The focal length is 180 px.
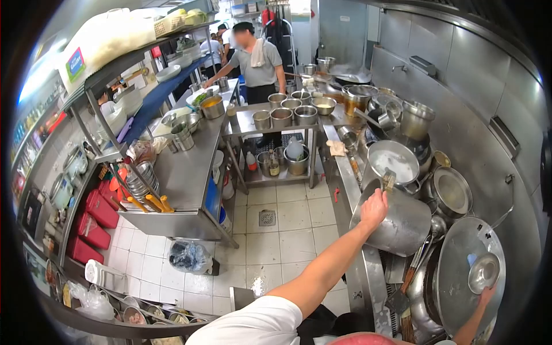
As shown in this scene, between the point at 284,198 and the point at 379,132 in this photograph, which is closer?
the point at 379,132

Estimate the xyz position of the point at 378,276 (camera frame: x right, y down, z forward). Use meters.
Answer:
(0.386, 0.436, 0.558)

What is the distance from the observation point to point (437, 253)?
0.487 metres

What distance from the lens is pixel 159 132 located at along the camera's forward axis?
121.5 cm

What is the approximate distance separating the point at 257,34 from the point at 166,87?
4.080 meters

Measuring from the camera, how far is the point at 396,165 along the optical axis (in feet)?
2.391

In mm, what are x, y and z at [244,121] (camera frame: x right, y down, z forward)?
(-740, -925, 3219)

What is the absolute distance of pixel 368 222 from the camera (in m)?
0.439

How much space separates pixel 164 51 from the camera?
199.4 cm

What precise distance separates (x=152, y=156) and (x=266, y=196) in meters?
1.145

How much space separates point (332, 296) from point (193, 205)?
123.6cm

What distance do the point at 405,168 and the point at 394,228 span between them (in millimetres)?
380

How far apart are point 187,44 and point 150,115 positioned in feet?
3.565

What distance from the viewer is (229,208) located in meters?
1.542

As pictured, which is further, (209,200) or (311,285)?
(209,200)

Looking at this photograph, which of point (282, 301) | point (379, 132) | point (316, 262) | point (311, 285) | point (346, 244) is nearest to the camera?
point (282, 301)

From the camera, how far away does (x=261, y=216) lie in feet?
5.505

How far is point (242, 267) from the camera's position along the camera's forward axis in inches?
53.32

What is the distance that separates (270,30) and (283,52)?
0.445 metres

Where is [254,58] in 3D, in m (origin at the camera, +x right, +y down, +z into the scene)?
(-0.278, -1.043, 1.412)

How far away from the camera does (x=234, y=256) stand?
139.6 cm

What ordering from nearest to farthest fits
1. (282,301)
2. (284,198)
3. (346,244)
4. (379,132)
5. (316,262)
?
(282,301) < (316,262) < (346,244) < (379,132) < (284,198)
